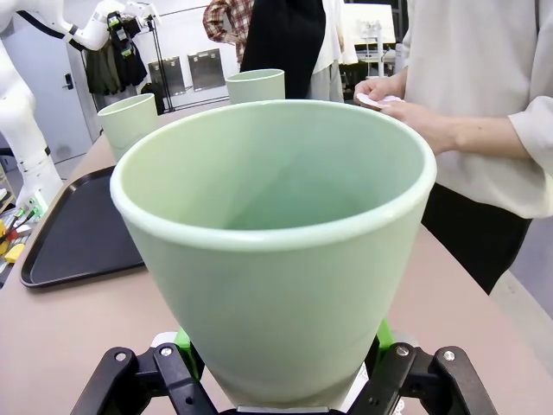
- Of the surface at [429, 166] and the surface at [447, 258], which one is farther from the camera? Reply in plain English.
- The surface at [447, 258] is deeper.
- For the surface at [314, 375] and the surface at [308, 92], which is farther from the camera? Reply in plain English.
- The surface at [308, 92] is the farther one.
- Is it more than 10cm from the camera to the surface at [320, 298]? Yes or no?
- No.
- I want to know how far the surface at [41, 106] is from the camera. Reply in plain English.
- About 320.0cm.
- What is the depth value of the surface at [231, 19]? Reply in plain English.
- 184.5cm or so.
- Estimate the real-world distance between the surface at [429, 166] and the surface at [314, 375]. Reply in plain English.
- Close to 6.6cm.
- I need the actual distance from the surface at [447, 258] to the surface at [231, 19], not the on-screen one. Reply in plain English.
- It comes to 214.6cm.
